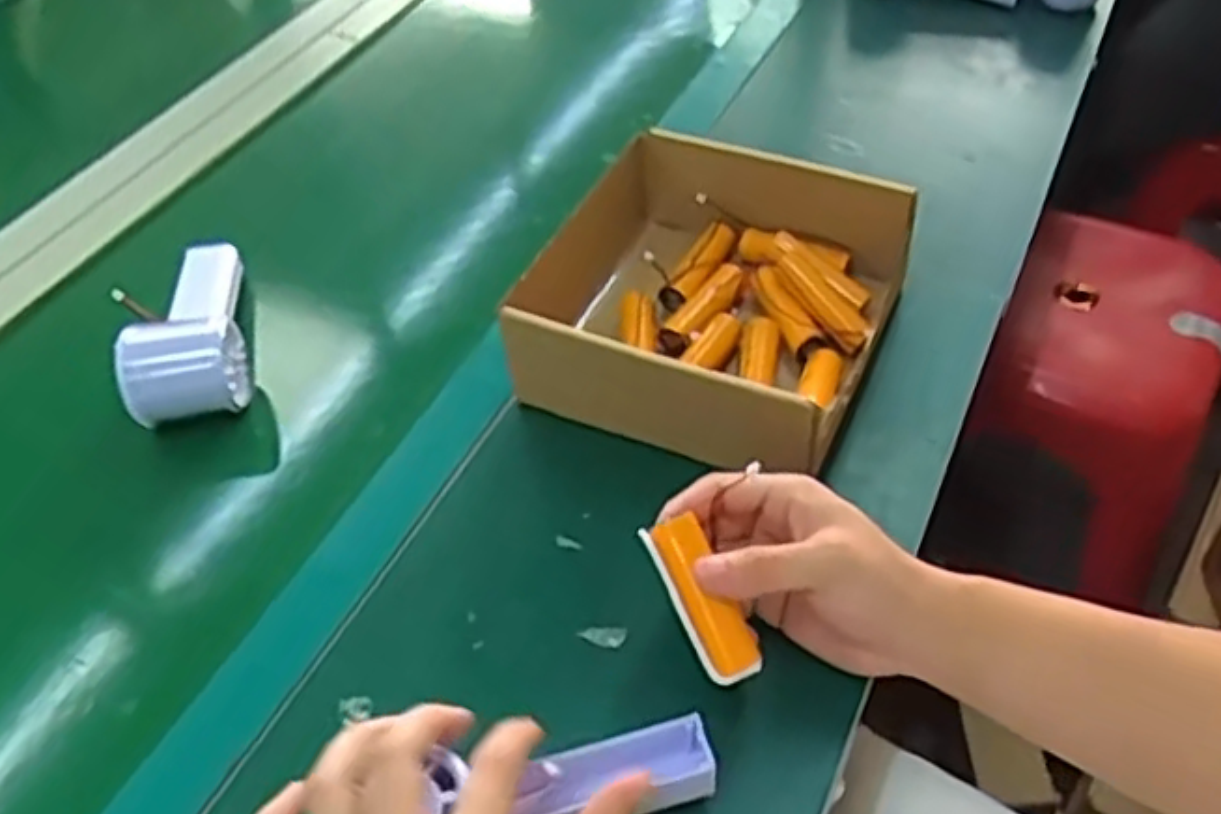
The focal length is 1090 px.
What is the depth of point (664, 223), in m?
0.594
